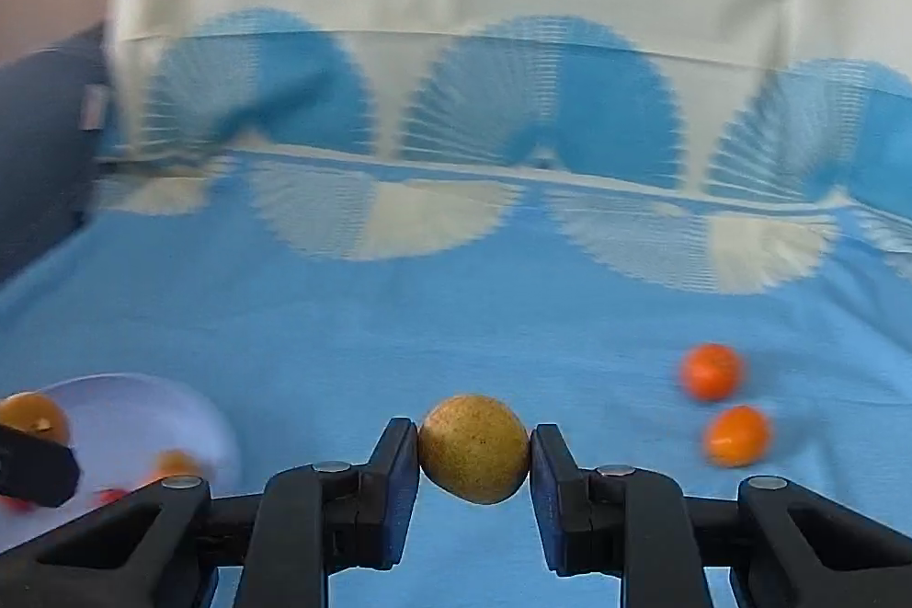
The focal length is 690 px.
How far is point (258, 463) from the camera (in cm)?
38.0
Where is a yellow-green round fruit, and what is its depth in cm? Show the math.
Pixel: (473, 449)
Endpoints: (473, 395), (473, 503)
Size in pixels = 503 - 395 = 108 px
Physical size: about 2.1 cm
Distance = focal length * physical size / size in pixels = 690 * 2.1 / 108 = 13.4 cm
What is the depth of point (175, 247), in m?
0.562
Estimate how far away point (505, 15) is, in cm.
58.8
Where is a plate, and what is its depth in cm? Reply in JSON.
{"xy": [178, 401], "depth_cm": 39.1}
